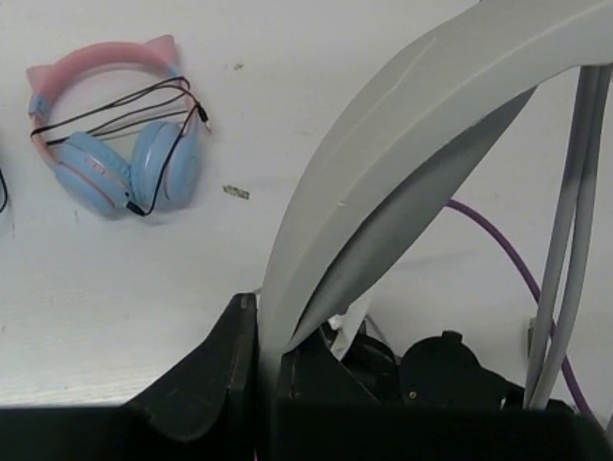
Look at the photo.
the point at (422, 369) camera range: 15.4 inches
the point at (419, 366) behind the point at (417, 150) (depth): 12.1 inches
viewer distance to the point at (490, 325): 25.3 inches
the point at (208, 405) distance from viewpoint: 3.1 inches
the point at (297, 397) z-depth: 3.3 inches
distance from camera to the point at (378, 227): 3.9 inches
